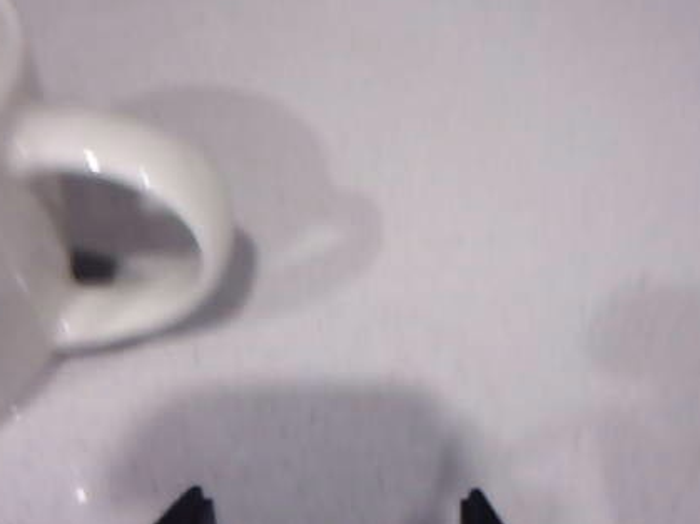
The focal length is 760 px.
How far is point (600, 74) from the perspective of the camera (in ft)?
0.982

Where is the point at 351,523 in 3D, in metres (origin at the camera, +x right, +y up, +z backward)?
(0.001, -0.061, -0.183)

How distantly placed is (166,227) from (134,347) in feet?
0.141

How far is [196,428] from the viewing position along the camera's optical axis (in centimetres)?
19.8

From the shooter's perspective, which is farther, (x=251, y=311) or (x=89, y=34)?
(x=89, y=34)

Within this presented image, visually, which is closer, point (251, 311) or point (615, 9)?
point (251, 311)

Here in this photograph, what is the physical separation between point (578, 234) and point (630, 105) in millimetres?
76

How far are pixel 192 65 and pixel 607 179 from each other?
0.522ft

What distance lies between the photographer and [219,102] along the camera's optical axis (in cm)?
27.7

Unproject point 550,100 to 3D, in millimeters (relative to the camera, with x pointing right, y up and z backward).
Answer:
(78, 63, -287)

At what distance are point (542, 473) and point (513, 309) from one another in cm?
5.0

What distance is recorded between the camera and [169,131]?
0.875ft

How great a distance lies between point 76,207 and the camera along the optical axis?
241mm

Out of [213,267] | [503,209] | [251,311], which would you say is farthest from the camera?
[503,209]

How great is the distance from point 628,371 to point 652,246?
51 mm

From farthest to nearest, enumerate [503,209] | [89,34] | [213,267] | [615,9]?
[615,9] > [89,34] > [503,209] > [213,267]

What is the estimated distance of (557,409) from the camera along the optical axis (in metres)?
0.203

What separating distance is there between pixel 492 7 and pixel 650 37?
7.0cm

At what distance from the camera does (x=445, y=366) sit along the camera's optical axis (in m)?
0.211

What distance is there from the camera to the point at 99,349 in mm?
211

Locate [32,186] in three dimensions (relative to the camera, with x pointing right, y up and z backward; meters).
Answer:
(-0.068, 0.017, -0.169)

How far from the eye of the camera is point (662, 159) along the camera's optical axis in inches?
10.56
